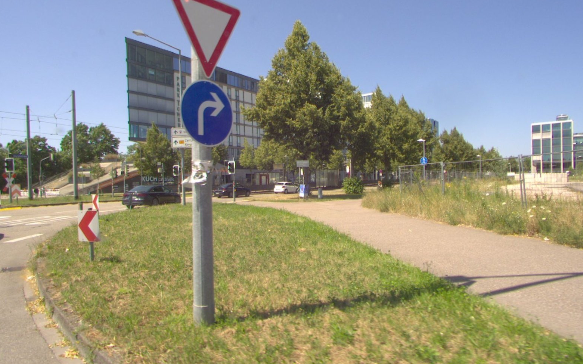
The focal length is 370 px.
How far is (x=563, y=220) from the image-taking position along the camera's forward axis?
319 inches

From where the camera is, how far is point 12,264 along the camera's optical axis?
6914 mm

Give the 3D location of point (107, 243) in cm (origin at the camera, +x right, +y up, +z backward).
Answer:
(-396, -126, -779)

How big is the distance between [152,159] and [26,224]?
4672cm

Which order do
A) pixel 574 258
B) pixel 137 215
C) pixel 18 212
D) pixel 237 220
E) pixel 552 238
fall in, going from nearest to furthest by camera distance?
pixel 574 258 < pixel 552 238 < pixel 237 220 < pixel 137 215 < pixel 18 212

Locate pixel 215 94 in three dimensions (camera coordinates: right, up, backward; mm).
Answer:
(-751, 829, -3610)

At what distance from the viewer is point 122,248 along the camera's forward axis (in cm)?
736

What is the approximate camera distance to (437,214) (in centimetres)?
1208

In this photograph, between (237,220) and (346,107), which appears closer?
(237,220)

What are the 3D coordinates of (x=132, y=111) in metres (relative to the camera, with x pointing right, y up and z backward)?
(-31.23, 13.34, -71.57)

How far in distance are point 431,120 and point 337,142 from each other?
32.6 metres

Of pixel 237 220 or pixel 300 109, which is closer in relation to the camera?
pixel 237 220

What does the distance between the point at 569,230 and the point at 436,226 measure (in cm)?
376

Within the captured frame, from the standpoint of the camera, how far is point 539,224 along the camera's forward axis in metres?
8.31

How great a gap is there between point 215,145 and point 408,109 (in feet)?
185

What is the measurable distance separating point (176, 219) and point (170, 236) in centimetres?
427

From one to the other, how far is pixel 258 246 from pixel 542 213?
6.58 m

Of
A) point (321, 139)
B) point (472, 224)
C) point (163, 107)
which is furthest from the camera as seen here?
point (163, 107)

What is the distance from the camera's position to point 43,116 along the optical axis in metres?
30.2

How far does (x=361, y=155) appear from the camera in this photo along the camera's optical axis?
41779mm

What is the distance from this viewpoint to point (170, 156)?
195 ft

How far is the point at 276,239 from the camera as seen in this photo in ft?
28.1
